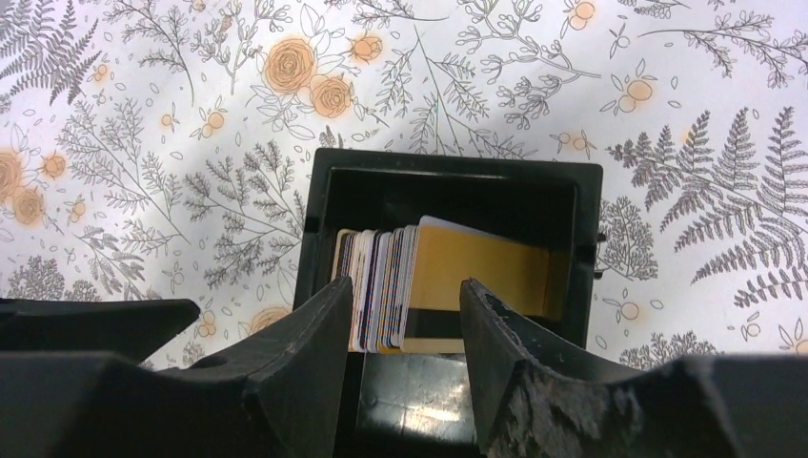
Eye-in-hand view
What distance along the pointing axis separates the jaws from the black bin at pixel (526, 200)? Use cm. Tell me briefly.
Answer: About 4.3 cm along the axis.
Could you tell me how far to the left or right the black bin at pixel (526, 200) is from the fingers? Use cm. Tell me briefly.
Answer: For the black bin at pixel (526, 200): 5.2 cm right.
